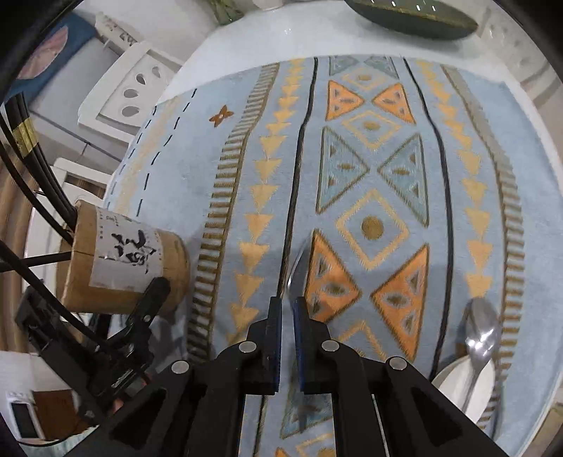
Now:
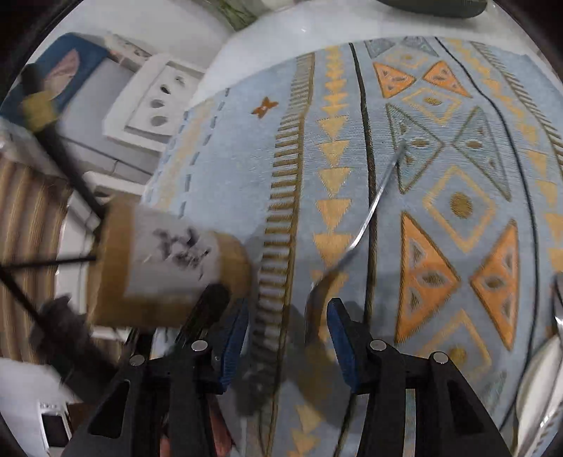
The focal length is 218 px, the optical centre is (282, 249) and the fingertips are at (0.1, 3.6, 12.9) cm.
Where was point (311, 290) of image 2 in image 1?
[233, 289]
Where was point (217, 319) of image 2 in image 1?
[158, 307]
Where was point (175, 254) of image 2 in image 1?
[127, 253]
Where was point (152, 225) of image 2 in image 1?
[111, 226]
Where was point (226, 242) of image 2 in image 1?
[170, 242]
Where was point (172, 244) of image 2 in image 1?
[126, 244]
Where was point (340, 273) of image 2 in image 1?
[257, 277]
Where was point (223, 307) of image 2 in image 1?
[164, 298]
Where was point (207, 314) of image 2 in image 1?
[150, 303]
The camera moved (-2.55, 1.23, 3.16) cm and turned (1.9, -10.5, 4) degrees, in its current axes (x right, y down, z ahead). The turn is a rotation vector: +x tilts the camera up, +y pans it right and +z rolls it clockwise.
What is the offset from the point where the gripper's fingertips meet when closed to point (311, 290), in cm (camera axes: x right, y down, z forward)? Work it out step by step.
Match in image 1: (233, 289)
Lens distortion: small
With the camera's turn undone = (233, 289) rotated by (-1.9, 10.5, -4) degrees = (277, 297)
Shift in x = 277 - 311 = -34 px
Pixels from centre = 277 - 282 = -5 px
Depth = (focal length × move right - pixels from centre × move ahead) / shift = (218 × (-2.55) - (-5) × 3.16) / (-34) = (-555.9 - (-15.8)) / (-34) = -540.1 / (-34) = 15.9 cm
Right of the camera = (x - centre x) × depth / focal length = (311 - 282) × 15.9 / 218 = 2.1 cm
Down from the camera = (y - centre y) × depth / focal length = (290 - 249) × 15.9 / 218 = 3.0 cm
From the fingertips = (right, down, depth) - fingertips = (2.1, 3.0, 15.9) - (0.1, 3.6, 12.9) = (2.0, -0.6, 3.0) cm
Would the fingertips close on that exact spot? no
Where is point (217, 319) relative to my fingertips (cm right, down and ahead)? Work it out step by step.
Match in image 1: (158, 307)
Lens distortion: too large to triangulate
Estimated depth ≈ 12.9 cm
Right of the camera ≈ -4.2 cm
Down from the camera ≈ 4.5 cm
From the fingertips = (right, down, depth) - fingertips = (-4.2, 4.5, 12.9) - (0.1, 3.6, 12.9) = (-4.3, 0.9, 0.0) cm
Would the fingertips close on that exact spot? maybe
